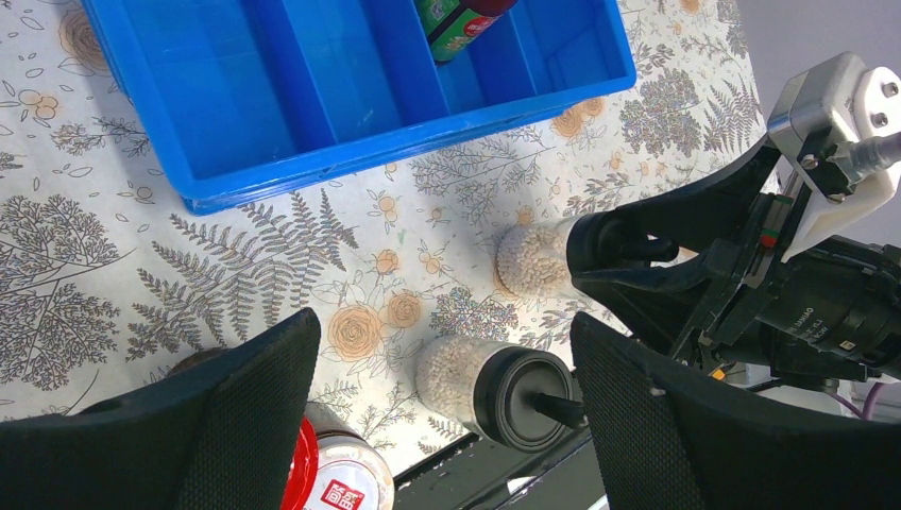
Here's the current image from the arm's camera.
How far is it from the fingertips to the blue tray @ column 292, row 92? Report lengths in centimeters. Roughly is fine. Number only. 22
How much left-right adjustment before the fingers are lined up with the slim sauce bottle? Report lengths in centimeters. Roughly is fine. Number only. Positive means right. 1
How far is the slim sauce bottle beyond where the jaws currently end, along the gripper axis? Report lengths in centimeters. Roughly is fine. Number only. 24
